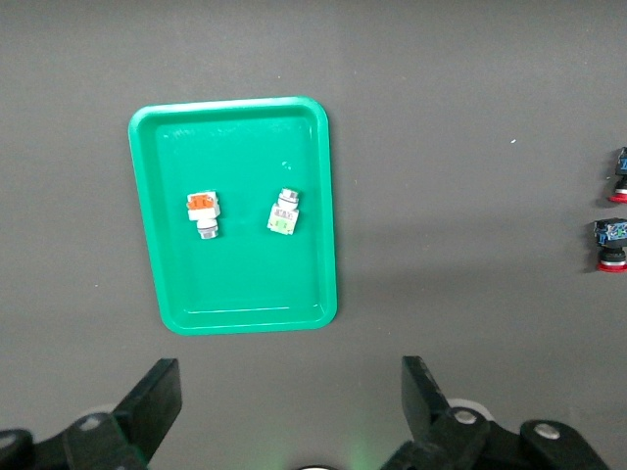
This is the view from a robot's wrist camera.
Find the distance between the surface at column 143, row 200 and the camera.
520 millimeters
How far does the camera sit from the surface at column 102, row 262?
572 millimeters
From the camera's point of view, is the surface at column 353, row 305 or the surface at column 49, row 451 farther away?
the surface at column 353, row 305
Let me know the depth of the surface at column 120, row 211.
552 millimeters
